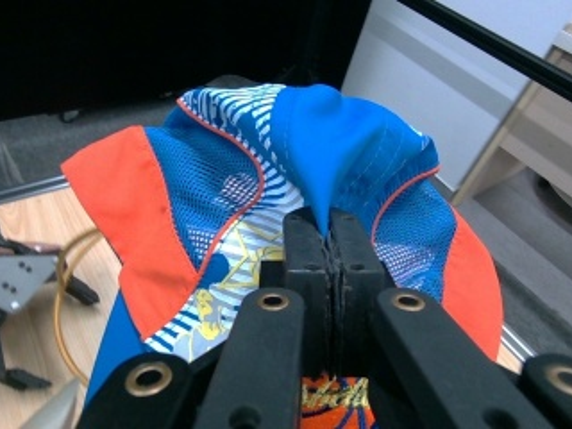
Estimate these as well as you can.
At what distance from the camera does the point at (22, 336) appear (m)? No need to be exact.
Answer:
Approximately 0.41 m.
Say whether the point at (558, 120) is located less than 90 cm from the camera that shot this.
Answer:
Nope
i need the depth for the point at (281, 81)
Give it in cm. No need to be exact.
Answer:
Approximately 161 cm.
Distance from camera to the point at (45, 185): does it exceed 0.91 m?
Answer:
Yep
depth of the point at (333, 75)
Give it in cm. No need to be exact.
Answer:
Its depth is about 151 cm.
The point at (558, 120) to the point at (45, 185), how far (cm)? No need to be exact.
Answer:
They're about 171 cm apart.
